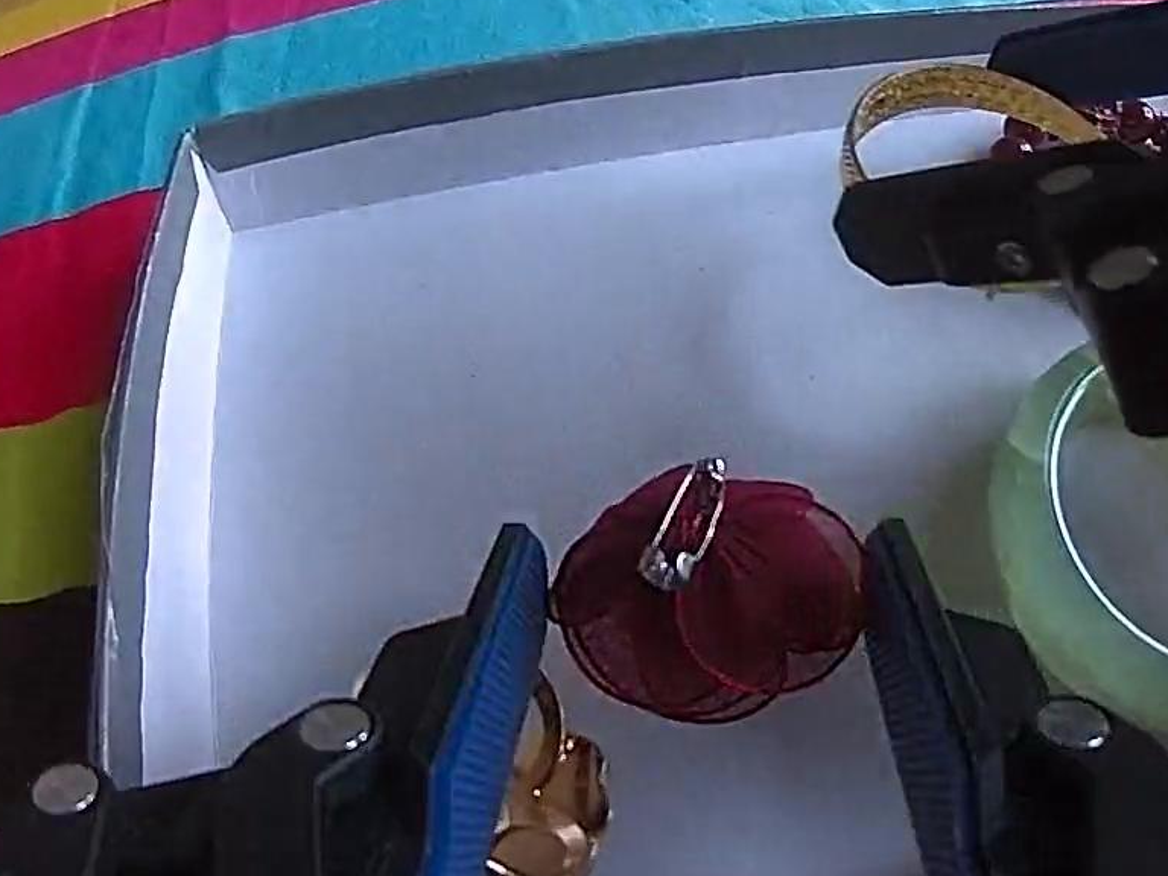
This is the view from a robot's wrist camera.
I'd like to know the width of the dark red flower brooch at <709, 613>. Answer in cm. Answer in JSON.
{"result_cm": 4.1}
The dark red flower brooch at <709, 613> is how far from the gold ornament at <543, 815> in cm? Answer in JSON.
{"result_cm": 3.6}
